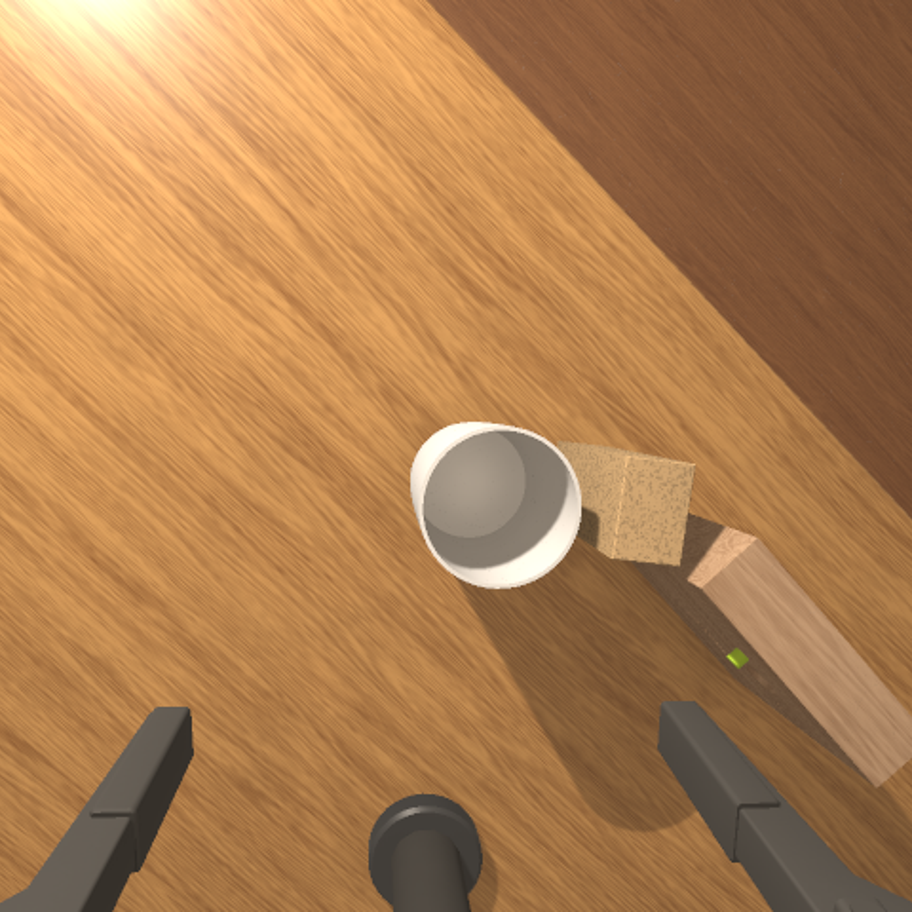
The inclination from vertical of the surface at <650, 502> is 90 deg.
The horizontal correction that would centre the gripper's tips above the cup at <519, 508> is 0.064 m.
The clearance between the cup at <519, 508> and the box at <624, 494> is 0.016 m.
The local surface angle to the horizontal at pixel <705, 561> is 90 deg.
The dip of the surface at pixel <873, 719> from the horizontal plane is 0 deg.
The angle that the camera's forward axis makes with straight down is 8 deg.
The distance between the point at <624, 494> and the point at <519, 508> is 0.147 m.
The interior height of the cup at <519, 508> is 0.129 m.
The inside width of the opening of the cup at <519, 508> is 0.091 m.
